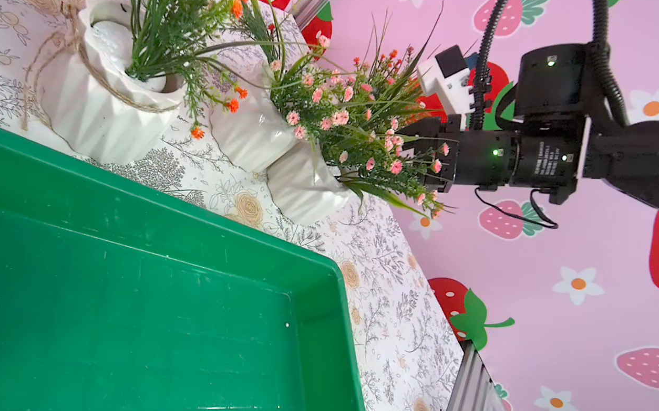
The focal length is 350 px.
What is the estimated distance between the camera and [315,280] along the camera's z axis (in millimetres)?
353

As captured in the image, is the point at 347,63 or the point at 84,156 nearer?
the point at 84,156

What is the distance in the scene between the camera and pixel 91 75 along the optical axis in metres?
0.215

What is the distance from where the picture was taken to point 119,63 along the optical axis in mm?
233

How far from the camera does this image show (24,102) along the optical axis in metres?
0.230

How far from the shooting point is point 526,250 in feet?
2.200

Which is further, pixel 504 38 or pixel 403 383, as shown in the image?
pixel 504 38

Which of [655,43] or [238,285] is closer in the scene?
[238,285]

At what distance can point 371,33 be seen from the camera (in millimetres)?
748

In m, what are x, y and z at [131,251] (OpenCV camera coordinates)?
(-0.152, 0.033, 0.247)

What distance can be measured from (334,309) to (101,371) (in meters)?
0.202

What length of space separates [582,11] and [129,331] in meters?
0.730

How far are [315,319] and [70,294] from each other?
21.5 cm

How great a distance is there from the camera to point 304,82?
1.023 ft

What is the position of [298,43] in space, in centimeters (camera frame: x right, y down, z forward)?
(-6.7, -28.9, 69.8)

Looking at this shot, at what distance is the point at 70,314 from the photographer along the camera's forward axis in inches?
7.78

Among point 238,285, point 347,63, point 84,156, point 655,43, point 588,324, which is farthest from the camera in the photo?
point 347,63

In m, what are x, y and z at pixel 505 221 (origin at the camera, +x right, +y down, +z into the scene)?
(0.300, 0.030, 0.679)

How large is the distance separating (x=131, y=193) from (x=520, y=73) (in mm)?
381

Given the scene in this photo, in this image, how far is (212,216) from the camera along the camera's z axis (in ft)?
0.835

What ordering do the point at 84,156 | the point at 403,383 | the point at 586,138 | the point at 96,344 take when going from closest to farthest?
the point at 96,344
the point at 84,156
the point at 586,138
the point at 403,383

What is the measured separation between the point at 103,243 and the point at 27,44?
16.4cm

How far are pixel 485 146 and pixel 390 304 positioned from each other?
10.07 inches
